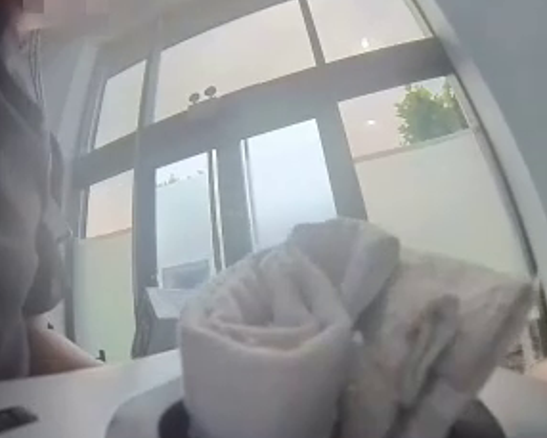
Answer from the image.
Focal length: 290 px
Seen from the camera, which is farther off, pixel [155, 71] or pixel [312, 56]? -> Pixel [155, 71].
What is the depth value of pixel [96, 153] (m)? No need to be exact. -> 2.7 meters.
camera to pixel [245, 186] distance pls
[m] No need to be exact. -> 2.1 meters.
